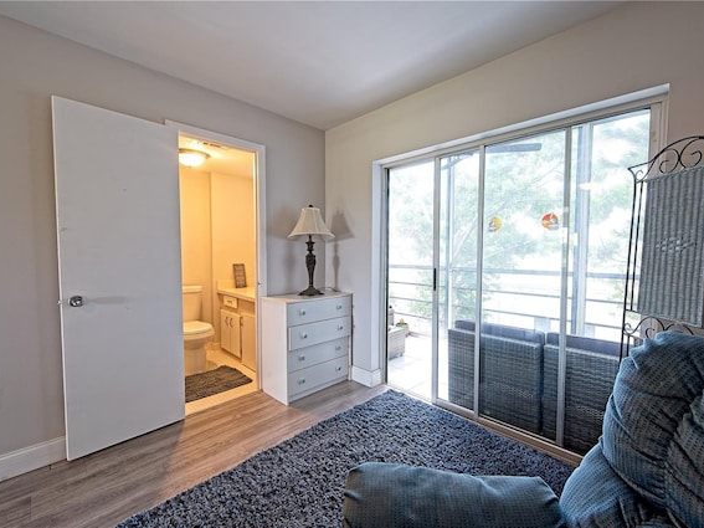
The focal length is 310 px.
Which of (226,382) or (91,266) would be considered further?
(226,382)

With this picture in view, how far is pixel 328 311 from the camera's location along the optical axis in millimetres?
2899

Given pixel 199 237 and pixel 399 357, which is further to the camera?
pixel 199 237

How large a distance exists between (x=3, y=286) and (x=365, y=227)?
7.87ft

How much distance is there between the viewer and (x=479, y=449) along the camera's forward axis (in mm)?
1923

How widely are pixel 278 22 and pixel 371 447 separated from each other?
8.43 ft

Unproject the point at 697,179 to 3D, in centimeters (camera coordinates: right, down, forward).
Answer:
(145, -35, 124)

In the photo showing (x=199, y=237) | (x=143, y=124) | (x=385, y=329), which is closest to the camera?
(x=143, y=124)

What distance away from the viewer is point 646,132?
1.58 meters

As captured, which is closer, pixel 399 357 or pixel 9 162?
pixel 9 162

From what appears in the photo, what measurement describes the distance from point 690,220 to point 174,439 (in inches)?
122

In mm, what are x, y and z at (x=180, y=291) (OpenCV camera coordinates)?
(-1270, 203, 2376)

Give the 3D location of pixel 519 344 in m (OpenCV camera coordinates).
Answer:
(1.16, 0.55, 2.08)

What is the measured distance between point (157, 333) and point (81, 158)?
1188 mm

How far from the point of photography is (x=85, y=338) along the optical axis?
1.96 m

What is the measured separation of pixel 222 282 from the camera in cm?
418

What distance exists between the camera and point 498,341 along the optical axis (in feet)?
7.14

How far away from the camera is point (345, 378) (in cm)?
309

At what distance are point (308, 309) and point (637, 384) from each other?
7.41ft

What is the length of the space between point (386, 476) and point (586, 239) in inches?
69.2

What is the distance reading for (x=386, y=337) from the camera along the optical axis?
3007mm

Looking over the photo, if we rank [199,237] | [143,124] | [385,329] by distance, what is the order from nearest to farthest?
1. [143,124]
2. [385,329]
3. [199,237]

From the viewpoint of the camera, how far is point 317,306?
280 cm
